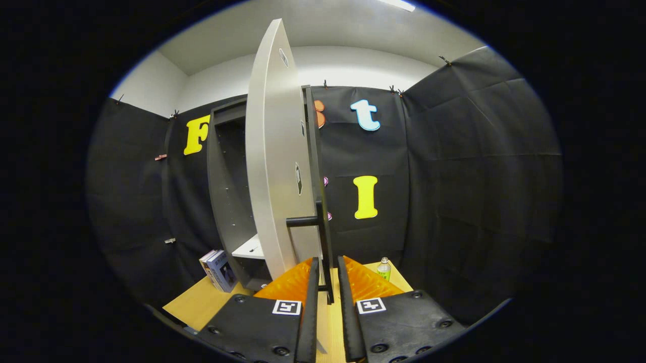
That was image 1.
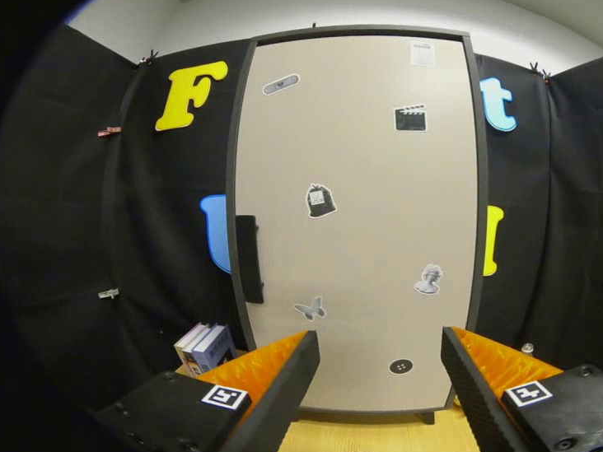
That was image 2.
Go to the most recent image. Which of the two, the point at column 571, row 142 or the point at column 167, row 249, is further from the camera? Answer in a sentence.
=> I think the point at column 167, row 249.
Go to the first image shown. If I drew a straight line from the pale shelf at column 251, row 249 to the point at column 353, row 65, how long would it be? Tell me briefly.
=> Close to 148.6 centimeters.
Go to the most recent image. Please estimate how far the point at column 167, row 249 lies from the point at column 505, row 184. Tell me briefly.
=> Close to 123.7 centimeters.
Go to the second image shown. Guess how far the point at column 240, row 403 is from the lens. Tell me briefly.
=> 7.2 centimeters.
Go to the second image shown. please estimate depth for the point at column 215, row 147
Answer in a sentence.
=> I'd estimate 86.4 centimeters.
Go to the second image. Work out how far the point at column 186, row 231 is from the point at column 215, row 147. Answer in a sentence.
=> They're about 35.1 centimeters apart.
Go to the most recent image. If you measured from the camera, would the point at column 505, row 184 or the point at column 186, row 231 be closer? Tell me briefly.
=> Should be the point at column 505, row 184.
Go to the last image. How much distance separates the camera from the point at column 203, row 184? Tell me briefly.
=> Maybe 89.0 centimeters.
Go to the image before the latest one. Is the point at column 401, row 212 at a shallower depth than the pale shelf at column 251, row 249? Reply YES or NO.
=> NO
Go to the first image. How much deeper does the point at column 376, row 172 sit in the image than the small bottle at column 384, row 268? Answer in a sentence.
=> It's 41.9 centimeters farther away.
